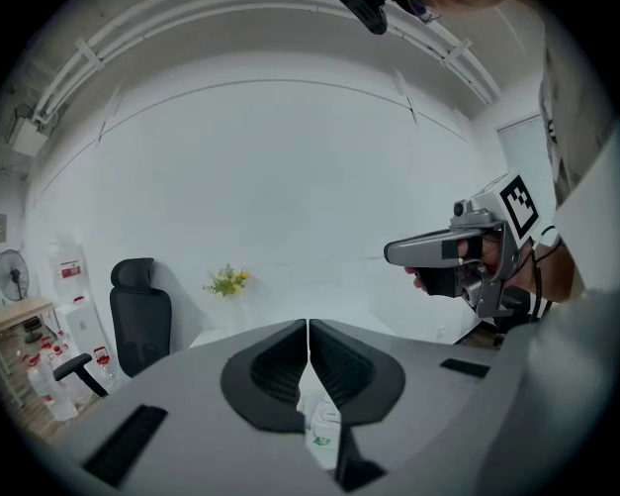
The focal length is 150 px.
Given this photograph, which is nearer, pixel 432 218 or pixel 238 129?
pixel 238 129

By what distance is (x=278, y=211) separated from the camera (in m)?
0.658

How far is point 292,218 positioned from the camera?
0.670 m

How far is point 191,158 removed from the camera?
0.561m

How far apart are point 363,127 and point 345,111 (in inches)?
5.46

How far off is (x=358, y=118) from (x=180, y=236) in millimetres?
1147

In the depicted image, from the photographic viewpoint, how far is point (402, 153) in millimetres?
739

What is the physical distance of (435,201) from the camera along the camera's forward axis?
80.6 cm

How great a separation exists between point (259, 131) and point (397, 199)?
81.4 centimetres

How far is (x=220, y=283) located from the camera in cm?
50.8

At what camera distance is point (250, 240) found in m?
0.649

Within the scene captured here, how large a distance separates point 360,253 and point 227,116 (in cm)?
100.8

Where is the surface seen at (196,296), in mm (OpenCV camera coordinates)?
(-570, 245, 624)

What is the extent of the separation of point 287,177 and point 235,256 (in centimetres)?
43.7

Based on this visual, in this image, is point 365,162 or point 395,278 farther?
point 395,278

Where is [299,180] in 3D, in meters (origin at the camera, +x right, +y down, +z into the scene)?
(-0.051, -0.315, 0.660)

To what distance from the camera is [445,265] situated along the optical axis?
114mm

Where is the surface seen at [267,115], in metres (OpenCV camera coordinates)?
(-0.219, -0.683, 0.600)

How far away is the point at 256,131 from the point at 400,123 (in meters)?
0.915

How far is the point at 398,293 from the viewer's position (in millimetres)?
800
